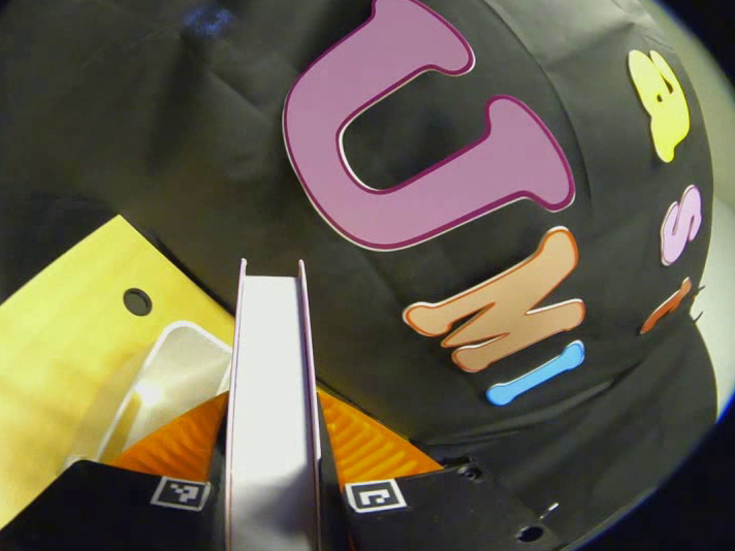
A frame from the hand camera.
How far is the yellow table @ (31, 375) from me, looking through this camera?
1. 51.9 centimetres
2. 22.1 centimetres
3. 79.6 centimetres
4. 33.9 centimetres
2
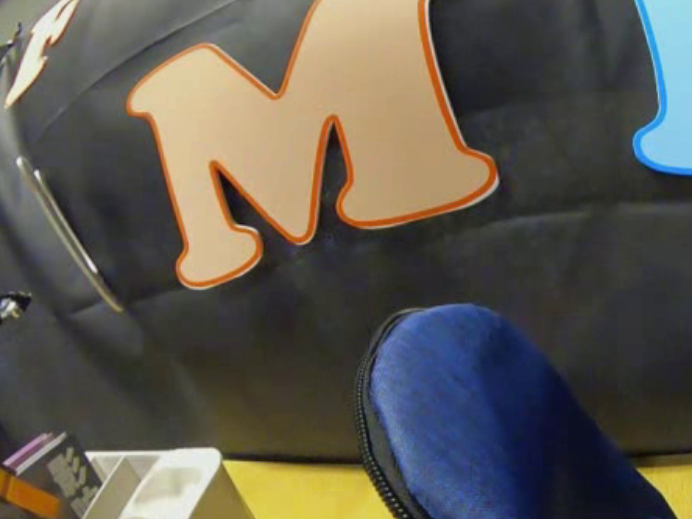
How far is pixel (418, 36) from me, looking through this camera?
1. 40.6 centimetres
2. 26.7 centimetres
1
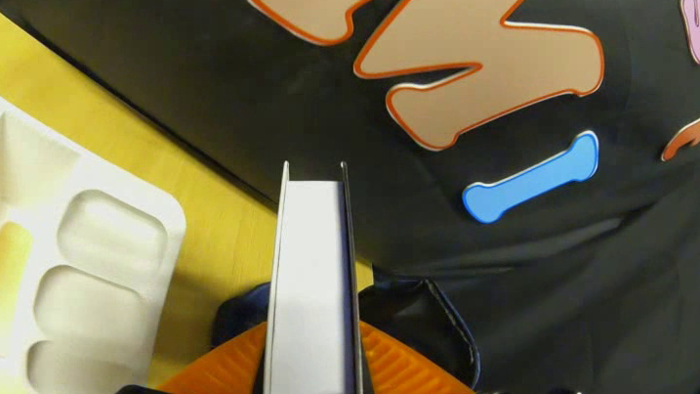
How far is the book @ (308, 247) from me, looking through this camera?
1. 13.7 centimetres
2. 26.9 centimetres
1
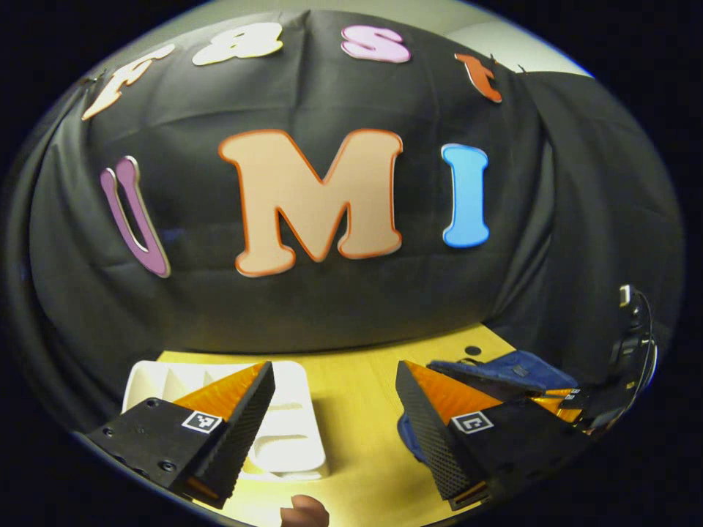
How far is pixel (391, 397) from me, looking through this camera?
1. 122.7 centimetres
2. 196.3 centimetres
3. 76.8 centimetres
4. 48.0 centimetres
4
